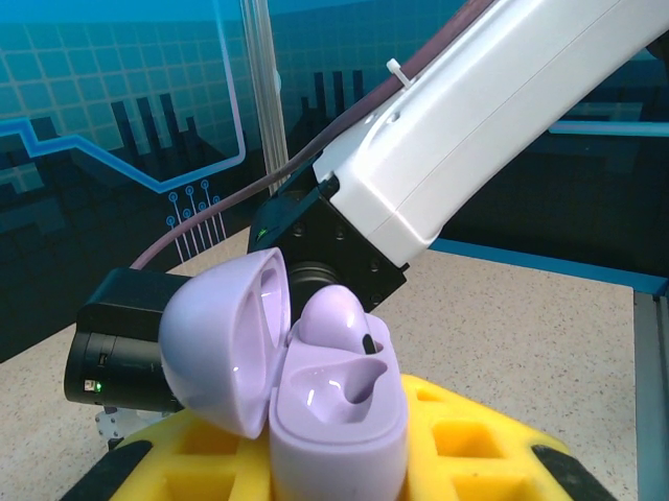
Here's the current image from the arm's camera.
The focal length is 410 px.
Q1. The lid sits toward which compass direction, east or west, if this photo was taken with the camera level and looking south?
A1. East.

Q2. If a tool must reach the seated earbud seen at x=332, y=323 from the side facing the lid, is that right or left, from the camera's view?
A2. Left.

